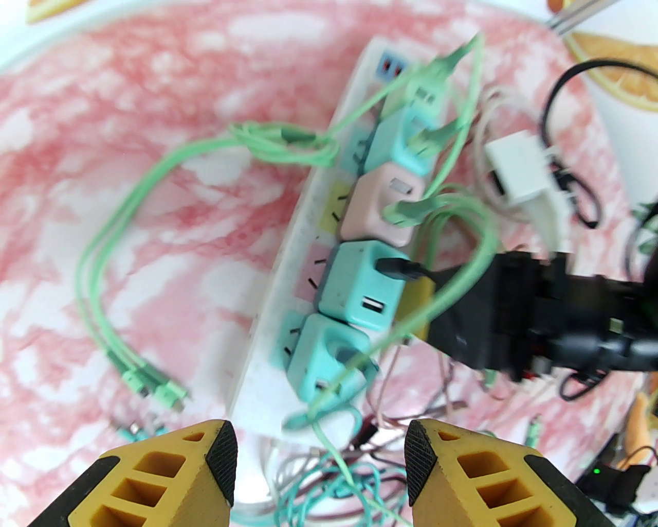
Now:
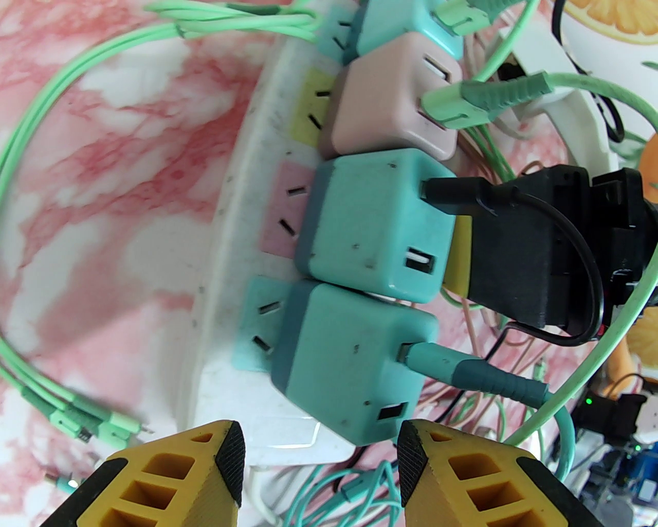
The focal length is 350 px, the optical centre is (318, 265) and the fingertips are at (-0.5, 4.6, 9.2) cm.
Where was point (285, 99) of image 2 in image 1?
[316, 202]
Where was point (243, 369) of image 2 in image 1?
[275, 367]
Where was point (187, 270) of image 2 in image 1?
[241, 297]
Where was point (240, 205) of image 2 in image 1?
[285, 267]
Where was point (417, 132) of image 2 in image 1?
[379, 230]
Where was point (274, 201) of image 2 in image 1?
[306, 267]
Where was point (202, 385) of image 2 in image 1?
[248, 372]
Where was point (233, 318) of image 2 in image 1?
[273, 334]
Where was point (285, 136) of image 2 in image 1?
[315, 226]
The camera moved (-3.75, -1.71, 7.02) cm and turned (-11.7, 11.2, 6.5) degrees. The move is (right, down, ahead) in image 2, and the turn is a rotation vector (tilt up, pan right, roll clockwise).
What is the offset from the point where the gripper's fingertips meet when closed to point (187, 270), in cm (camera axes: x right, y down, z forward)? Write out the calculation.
Same point in image 1: (241, 297)
Lens distortion: small
Without the rotation = (241, 297) rotated by (11.7, -11.2, -6.5) degrees = (165, 238)
Disparity in y = 238 - 270 = -32 px
Pixels from centre = 238 - 265 = -27 px
Depth = (focal length · move down - pixels from centre · move ahead) / disparity = (350 · (-1.71) - (-27) · 7.02) / (-32) = (-598.5 - (-189.54)) / (-32) = -408.96 / (-32) = 12.8 cm
Right of the camera ≈ -5.1 cm
Down from the camera ≈ 0.2 cm
Offset = (right, down, depth) - fingertips = (-5.1, 0.2, 12.8) - (-0.5, 4.6, 9.2) = (-4.6, -4.4, 3.6) cm
Between the fingers? no
